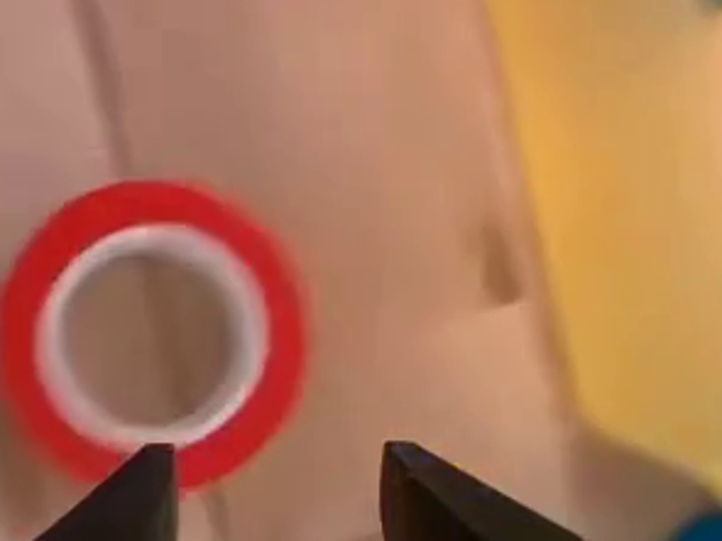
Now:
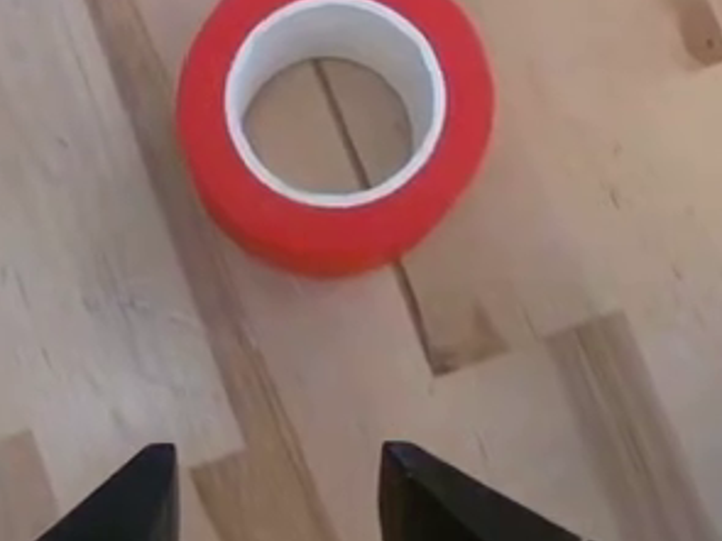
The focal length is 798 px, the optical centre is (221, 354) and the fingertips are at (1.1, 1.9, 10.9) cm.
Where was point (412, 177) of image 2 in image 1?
[229, 418]
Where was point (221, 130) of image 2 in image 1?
[41, 361]
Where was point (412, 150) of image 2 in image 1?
[227, 382]
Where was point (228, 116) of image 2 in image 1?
[50, 346]
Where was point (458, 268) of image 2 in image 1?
[263, 478]
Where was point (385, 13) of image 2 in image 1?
[214, 250]
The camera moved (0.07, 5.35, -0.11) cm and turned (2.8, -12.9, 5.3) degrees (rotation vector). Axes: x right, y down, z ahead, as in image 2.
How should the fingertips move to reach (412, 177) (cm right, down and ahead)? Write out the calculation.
Same point in image 1: (229, 418)
Lens distortion: small
With the camera's turn undone = (229, 418) rotated by (-2.8, 12.9, -5.3) degrees = (421, 450)
Disparity in y = 450 - 177 = 273 px
Pixels from centre = 450 - 354 = 96 px
Depth = (focal length · move down - pixels from centre · move ahead) / disparity = (798 · 5.35 - 96 · (-0.11)) / 273 = (4269.3 - (-10.56)) / 273 = 4279.86 / 273 = 15.7 cm
Right of the camera = (x - centre x) · depth / focal length = (412 - 221) · 15.7 / 798 = 3.8 cm
Down from the camera = (y - centre y) · depth / focal length = (177 - 354) · 15.7 / 798 = -3.5 cm
From the fingertips = (right, down, depth) - fingertips = (3.8, -3.5, 15.7) - (1.1, 1.9, 10.9) = (2.7, -5.4, 4.8) cm
Between the fingers? no
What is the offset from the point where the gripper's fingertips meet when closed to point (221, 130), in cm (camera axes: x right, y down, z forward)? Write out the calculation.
Same point in image 1: (41, 361)
Lens distortion: small
With the camera's turn undone = (41, 361) rotated by (-2.8, 12.9, -5.3) degrees = (226, 408)
Disparity in y = 408 - 130 = 278 px
Pixels from centre = 408 - 354 = 54 px
Depth = (focal length · move down - pixels from centre · move ahead) / disparity = (798 · 5.35 - 54 · (-0.11)) / 278 = (4269.3 - (-5.94)) / 278 = 4275.24 / 278 = 15.4 cm
Right of the camera = (x - centre x) · depth / focal length = (221 - 221) · 15.4 / 798 = 0.0 cm
Down from the camera = (y - centre y) · depth / focal length = (130 - 354) · 15.4 / 798 = -4.3 cm
From the fingertips = (right, down, depth) - fingertips = (0.0, -4.3, 15.4) - (1.1, 1.9, 10.9) = (-1.1, -6.2, 4.5) cm
Between the fingers? no
